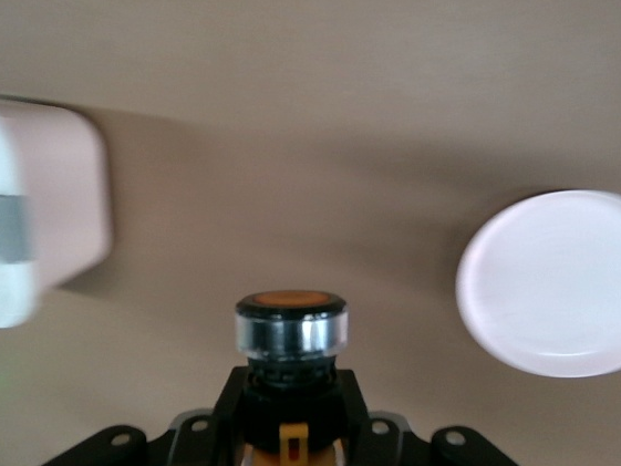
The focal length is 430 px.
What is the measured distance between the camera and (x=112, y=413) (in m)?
0.643

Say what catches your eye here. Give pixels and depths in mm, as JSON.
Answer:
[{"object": "pink plate", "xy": [567, 287], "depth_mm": 389}, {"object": "switch", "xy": [293, 337], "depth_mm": 147}, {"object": "white box", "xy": [35, 225], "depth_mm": 420}]

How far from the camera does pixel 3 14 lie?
504 mm

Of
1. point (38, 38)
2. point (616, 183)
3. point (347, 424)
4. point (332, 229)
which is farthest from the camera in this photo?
point (38, 38)

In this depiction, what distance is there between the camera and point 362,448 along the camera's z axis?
4.13 inches

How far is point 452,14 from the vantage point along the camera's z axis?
364 millimetres

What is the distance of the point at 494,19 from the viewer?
35.5cm

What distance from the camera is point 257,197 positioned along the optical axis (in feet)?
1.541

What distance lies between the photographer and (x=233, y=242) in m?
0.495

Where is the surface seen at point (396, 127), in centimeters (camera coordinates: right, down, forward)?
(8.2, -9.9, 40.4)

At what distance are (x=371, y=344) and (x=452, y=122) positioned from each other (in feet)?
0.823

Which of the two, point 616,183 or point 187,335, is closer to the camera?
point 616,183

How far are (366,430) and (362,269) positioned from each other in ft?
1.128

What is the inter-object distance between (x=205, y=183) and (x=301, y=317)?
1.196ft

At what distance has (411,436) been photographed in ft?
0.386

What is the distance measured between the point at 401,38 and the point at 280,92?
12.6 centimetres

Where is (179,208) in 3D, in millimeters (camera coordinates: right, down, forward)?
(-151, -28, 504)

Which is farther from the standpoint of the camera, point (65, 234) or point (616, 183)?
point (65, 234)
